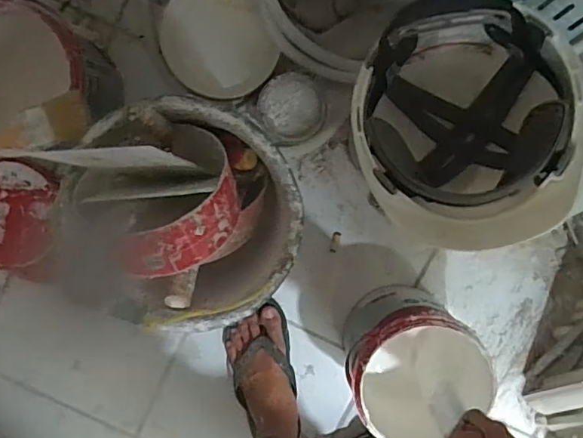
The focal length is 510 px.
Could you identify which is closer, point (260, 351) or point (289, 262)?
point (289, 262)

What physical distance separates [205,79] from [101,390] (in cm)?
54.6

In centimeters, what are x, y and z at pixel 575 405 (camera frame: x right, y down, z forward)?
(45.8, 30.1, 82.8)

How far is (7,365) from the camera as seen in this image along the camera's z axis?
0.85 meters

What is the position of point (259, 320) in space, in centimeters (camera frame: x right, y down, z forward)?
(-5.2, 16.1, 80.4)

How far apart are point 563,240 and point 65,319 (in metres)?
0.81

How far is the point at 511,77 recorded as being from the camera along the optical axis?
542 millimetres

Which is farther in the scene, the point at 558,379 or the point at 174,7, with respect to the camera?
the point at 558,379

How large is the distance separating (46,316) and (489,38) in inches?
30.24

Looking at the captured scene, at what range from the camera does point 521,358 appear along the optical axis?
841 mm

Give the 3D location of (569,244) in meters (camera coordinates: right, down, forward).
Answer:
(0.436, 0.040, 0.802)

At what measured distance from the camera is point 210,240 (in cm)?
55.3

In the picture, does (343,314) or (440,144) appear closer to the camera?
(440,144)

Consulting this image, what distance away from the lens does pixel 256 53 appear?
806mm

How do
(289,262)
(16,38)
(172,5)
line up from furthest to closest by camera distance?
(172,5), (16,38), (289,262)

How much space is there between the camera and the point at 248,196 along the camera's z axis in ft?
2.17

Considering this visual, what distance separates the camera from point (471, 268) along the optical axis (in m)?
0.82

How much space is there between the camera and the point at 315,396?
0.85 metres

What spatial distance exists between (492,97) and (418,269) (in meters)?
0.33

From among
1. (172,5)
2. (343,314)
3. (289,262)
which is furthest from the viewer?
(343,314)

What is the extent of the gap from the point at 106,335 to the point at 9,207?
0.26 m

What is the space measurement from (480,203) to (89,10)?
25.79 inches

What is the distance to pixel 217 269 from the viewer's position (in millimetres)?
679
